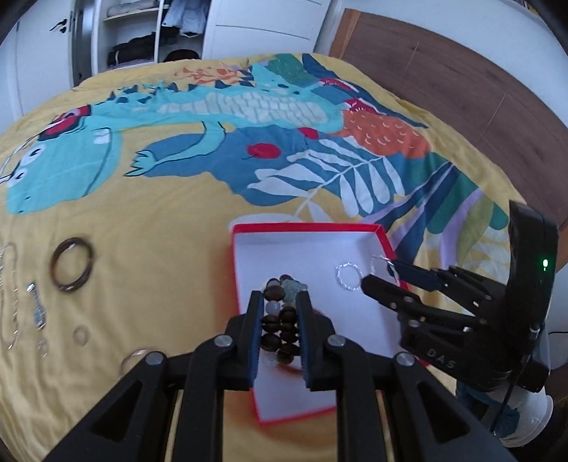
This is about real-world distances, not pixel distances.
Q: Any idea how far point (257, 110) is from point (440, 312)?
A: 544 mm
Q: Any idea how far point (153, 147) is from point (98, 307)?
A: 292 mm
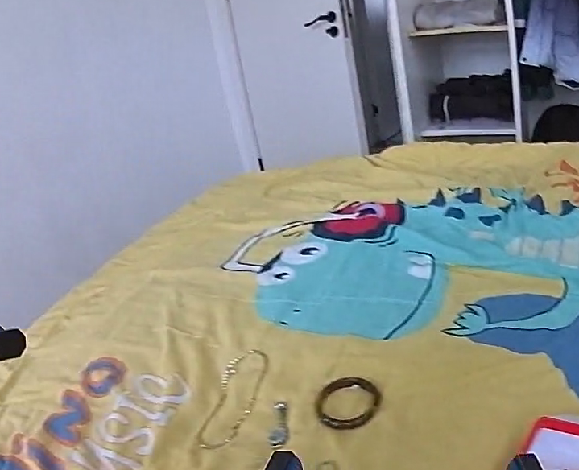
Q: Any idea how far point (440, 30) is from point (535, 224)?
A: 1043 mm
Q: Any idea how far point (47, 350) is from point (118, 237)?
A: 1249 mm
